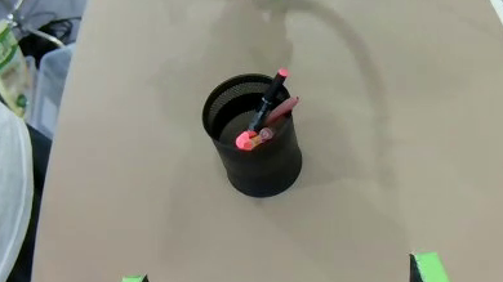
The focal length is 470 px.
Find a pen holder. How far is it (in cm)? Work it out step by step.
Location: (262, 171)
Opposite edges: (227, 80), (280, 191)
Apparent size = √((280 − 227)² + (191 − 80)²) = 123 px
True size ≈ 12.5 cm
Depth = focal length × true size ÷ apparent size = 470 × 12.5 ÷ 123 = 47.8 cm
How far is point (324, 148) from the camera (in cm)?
50.1
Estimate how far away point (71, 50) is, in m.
1.73
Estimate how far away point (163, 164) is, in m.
0.52
